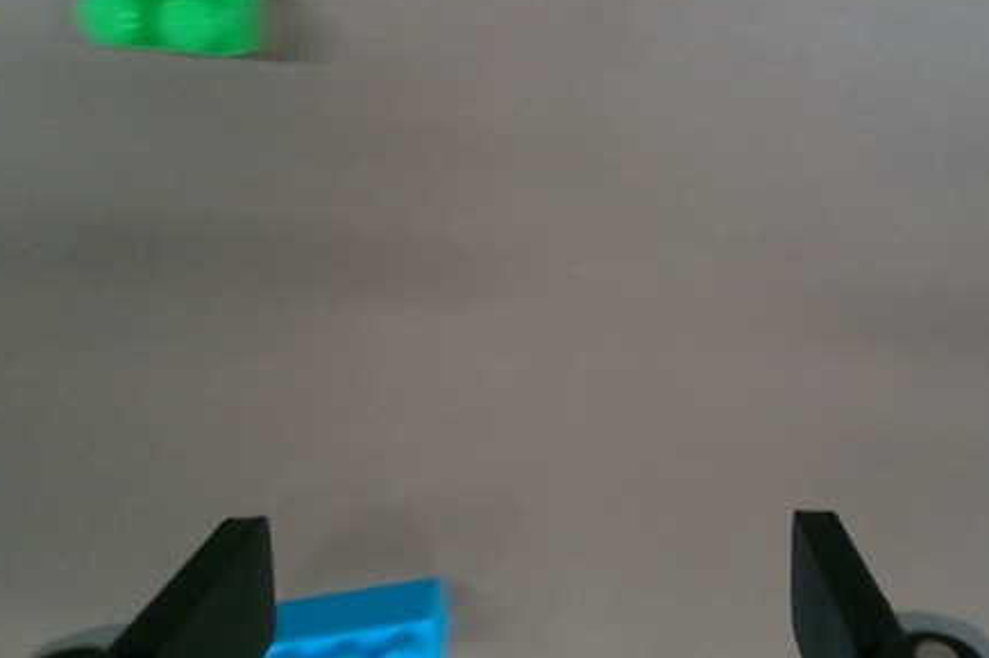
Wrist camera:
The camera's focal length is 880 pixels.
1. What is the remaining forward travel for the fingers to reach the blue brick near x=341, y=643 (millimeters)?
287 millimeters.
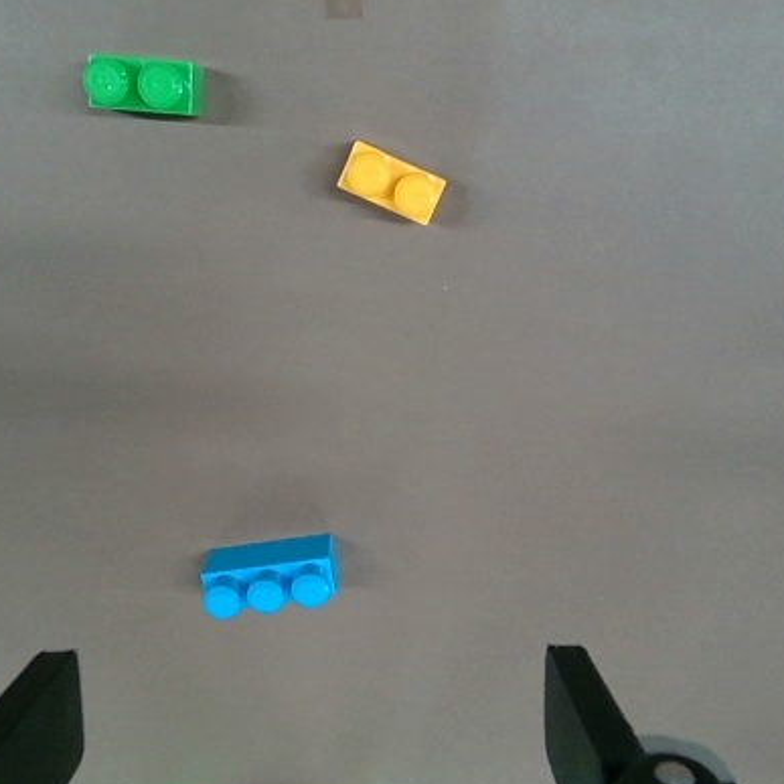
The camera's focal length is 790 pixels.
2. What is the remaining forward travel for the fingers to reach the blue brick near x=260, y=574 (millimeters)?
386 millimeters.
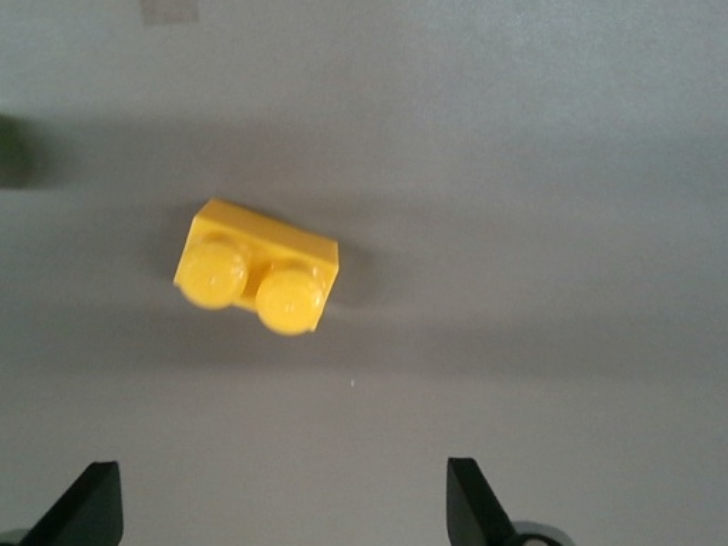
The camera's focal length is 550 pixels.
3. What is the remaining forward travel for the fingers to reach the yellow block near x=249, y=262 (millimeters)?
61 millimeters.
